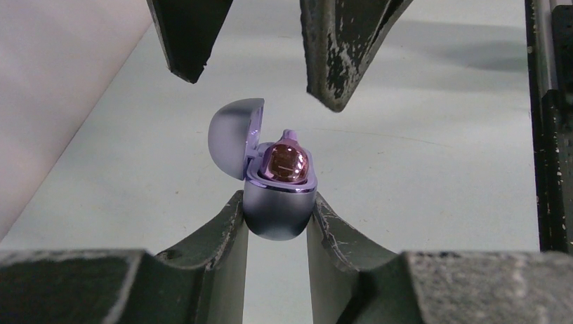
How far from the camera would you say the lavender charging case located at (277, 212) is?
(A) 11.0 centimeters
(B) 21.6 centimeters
A
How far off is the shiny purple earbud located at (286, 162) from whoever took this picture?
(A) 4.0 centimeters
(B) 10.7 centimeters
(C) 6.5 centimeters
B
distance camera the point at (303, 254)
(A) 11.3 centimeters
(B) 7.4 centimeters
B
